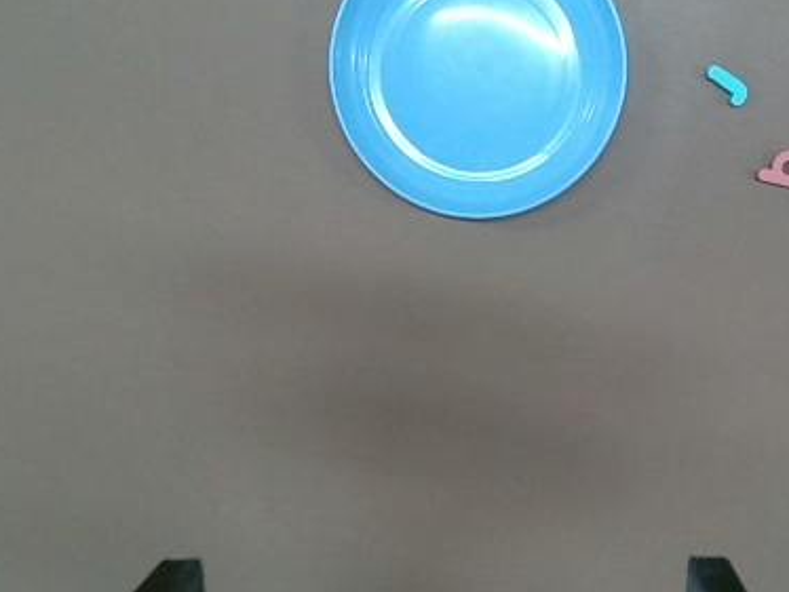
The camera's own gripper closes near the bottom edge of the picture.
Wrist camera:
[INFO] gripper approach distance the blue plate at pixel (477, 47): 0.407m
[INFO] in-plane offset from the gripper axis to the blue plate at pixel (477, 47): left by 0.006m; up by 0.176m
